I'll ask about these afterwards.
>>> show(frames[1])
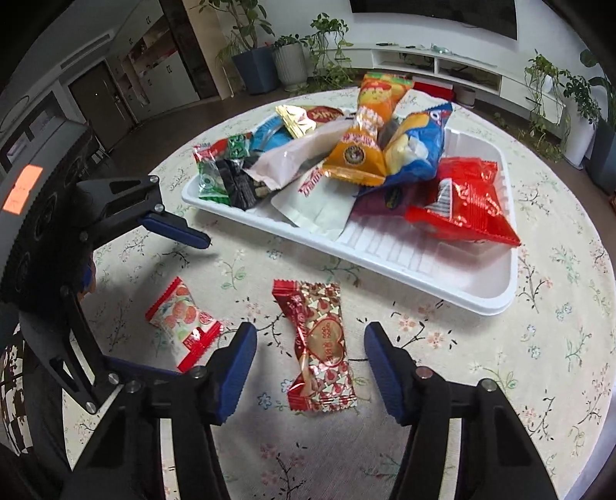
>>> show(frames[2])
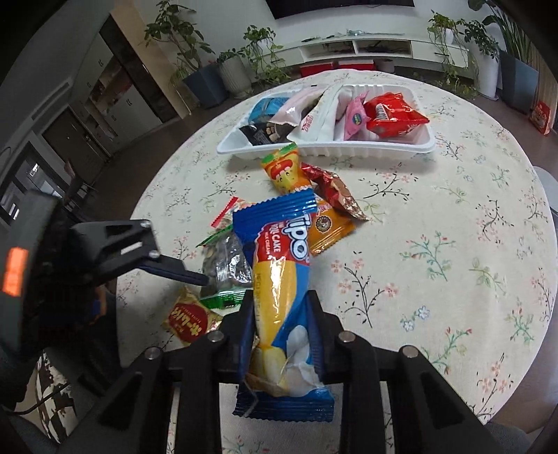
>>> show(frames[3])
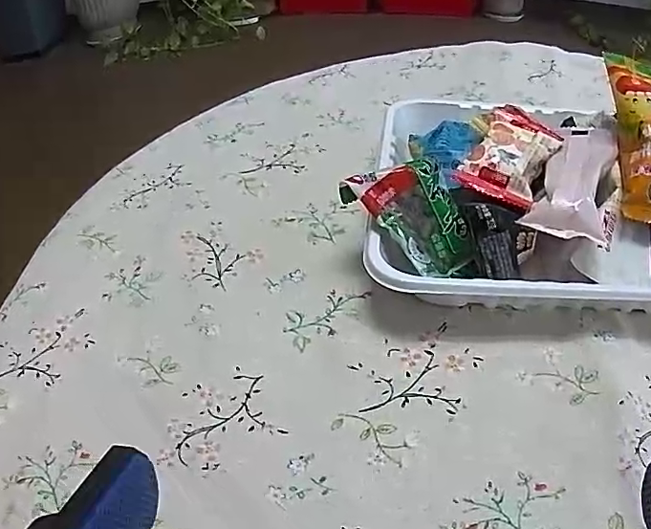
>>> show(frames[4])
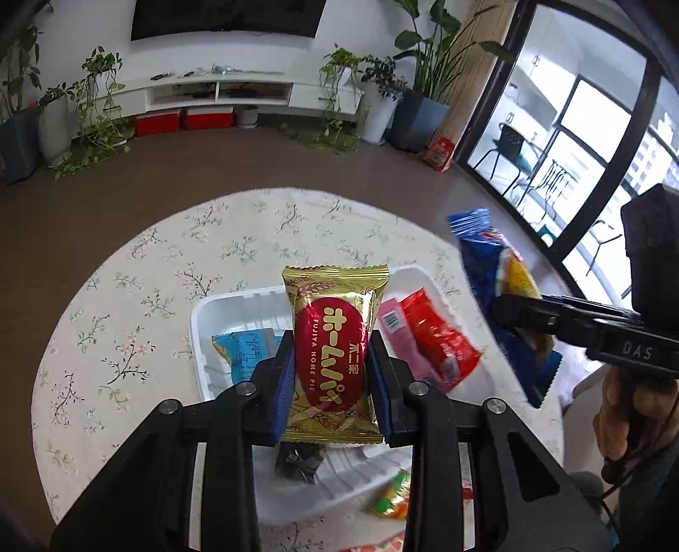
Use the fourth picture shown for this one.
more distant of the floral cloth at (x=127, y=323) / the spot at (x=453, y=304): the spot at (x=453, y=304)
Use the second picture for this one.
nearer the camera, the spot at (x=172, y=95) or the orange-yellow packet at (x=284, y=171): the orange-yellow packet at (x=284, y=171)
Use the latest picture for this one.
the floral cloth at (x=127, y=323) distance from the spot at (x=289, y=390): 23.7 cm
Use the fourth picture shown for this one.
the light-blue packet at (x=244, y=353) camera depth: 21.4 cm
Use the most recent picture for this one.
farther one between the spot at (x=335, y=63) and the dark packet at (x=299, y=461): the spot at (x=335, y=63)
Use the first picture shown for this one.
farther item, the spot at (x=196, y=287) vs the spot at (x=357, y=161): the spot at (x=196, y=287)
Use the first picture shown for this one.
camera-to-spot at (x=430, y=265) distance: 14.2 cm
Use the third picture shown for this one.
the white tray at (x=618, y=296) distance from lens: 25.4 cm
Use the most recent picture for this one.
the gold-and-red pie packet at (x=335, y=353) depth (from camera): 10.2 cm
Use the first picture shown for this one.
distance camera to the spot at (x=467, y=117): 24.1 cm
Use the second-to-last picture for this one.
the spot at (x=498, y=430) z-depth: 23.1 cm
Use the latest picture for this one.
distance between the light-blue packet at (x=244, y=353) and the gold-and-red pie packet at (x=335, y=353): 14.2 cm
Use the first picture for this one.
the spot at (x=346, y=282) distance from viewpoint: 14.9 cm
